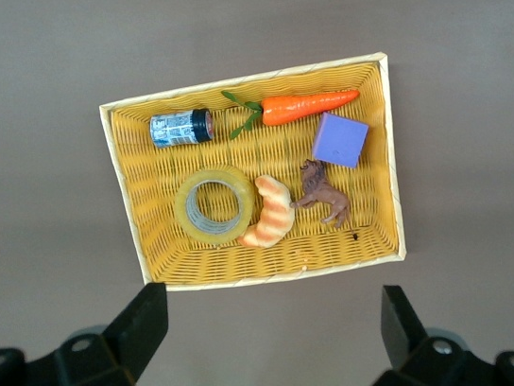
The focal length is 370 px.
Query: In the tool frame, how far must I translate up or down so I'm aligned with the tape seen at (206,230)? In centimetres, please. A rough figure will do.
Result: 9 down
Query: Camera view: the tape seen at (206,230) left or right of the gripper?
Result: left
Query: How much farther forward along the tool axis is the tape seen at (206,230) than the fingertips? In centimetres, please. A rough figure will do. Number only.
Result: 37
